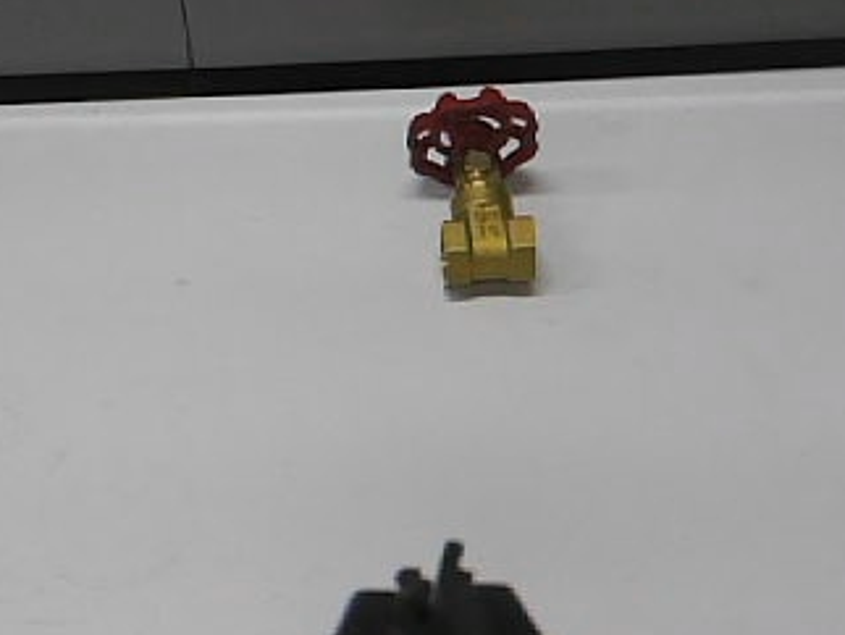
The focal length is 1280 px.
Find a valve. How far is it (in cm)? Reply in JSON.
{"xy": [465, 145], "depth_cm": 49.1}
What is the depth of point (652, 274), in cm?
48.4
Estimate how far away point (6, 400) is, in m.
0.443
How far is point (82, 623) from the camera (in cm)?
38.4
